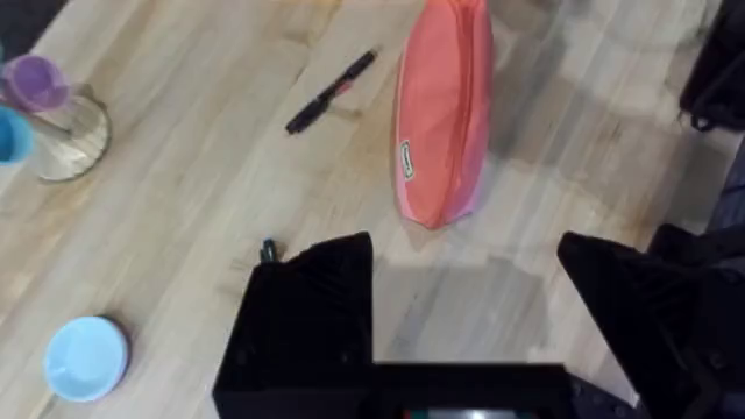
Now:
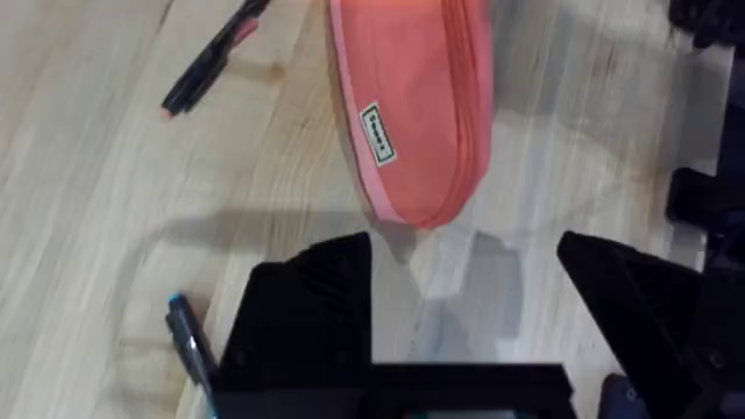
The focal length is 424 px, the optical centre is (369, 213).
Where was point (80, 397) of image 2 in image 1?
[205, 287]
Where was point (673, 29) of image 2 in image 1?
[682, 113]
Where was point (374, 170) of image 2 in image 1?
[402, 182]
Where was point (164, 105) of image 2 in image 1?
[286, 128]
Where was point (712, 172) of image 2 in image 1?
[700, 232]
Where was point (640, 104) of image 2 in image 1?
[638, 168]
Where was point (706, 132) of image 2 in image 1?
[700, 199]
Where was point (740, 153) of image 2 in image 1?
[734, 222]
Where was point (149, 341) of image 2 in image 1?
[248, 265]
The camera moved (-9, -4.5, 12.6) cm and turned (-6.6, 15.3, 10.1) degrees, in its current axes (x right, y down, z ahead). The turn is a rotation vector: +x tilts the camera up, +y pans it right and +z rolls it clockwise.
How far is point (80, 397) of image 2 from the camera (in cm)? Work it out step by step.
Match in image 1: (205, 287)
Lens distortion: small
With the camera's turn undone = (205, 287) rotated by (6.6, -15.3, -10.1) degrees = (76, 287)
Shift in y = 287 − 397 = -110 px
Pixels from centre = 287 − 213 = 74 px
Depth = (focal length × move down − pixels from centre × move ahead) ÷ shift = (424 × (-4.5) − 74 × 12.6) ÷ (-110) = (-1908 − 932.4) ÷ (-110) = -2840.4 ÷ (-110) = 25.8 cm
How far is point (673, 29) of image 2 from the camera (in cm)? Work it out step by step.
Match in image 1: (682, 113)
Lens distortion: small
With the camera's turn undone = (682, 113) rotated by (6.6, -15.3, -10.1) degrees = (518, 38)
Shift in x = 518 − 673 = -155 px
Pixels from centre = 518 − 369 = 149 px
Depth = (focal length × move right − pixels from centre × move ahead) ÷ shift = (424 × (-9) − 149 × 12.6) ÷ (-155) = (-3816 − 1877.4) ÷ (-155) = -5693.4 ÷ (-155) = 36.7 cm
